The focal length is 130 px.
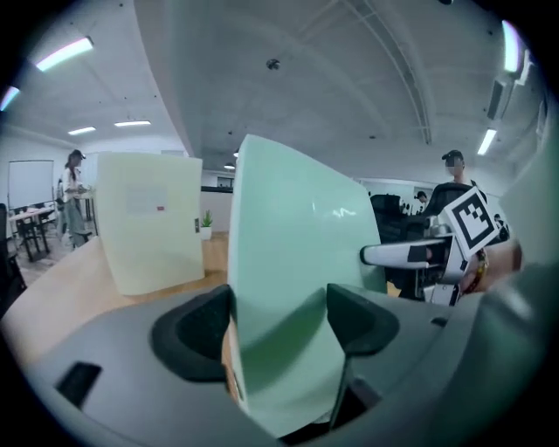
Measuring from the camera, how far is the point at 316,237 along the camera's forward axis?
4.05 inches

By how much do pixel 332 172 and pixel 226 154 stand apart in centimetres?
599.0

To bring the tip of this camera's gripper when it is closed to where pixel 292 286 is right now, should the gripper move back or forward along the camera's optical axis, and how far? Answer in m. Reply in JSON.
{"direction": "back", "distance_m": 0.024}

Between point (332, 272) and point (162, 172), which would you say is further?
point (162, 172)

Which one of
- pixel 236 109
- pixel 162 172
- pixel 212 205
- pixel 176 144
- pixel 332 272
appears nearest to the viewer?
pixel 332 272

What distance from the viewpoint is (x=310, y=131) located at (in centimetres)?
377.8

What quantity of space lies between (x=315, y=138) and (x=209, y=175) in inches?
189.09

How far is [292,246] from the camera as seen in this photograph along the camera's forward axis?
93 millimetres

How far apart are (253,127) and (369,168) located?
4.819 metres

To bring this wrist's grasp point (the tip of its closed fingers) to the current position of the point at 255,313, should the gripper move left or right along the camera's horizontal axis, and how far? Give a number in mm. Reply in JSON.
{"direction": "left", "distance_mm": 23}

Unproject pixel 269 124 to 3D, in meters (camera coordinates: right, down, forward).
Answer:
(-0.347, -3.128, 3.637)

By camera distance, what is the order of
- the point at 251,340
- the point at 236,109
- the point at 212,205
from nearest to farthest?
the point at 251,340 → the point at 212,205 → the point at 236,109

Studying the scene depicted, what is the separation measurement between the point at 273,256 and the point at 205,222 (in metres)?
0.628

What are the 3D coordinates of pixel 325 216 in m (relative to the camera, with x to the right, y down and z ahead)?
(0.039, -0.005, 0.111)

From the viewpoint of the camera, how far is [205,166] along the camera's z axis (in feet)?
17.046

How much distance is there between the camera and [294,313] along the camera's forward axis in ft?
0.265

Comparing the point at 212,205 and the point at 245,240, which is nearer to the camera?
the point at 245,240

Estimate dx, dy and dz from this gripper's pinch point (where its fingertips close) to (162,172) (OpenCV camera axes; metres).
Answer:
(-0.258, -0.160, 0.106)

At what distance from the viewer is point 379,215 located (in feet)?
3.416

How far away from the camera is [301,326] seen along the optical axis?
8.0 cm

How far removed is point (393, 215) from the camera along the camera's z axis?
91.3 centimetres

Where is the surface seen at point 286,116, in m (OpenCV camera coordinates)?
(0.167, -3.107, 3.259)

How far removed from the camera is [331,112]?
2.770 metres

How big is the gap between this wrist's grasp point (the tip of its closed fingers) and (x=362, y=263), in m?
0.080

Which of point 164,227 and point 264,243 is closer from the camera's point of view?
point 264,243

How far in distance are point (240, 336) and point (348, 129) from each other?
473.0 centimetres

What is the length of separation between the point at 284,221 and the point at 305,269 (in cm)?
3.9
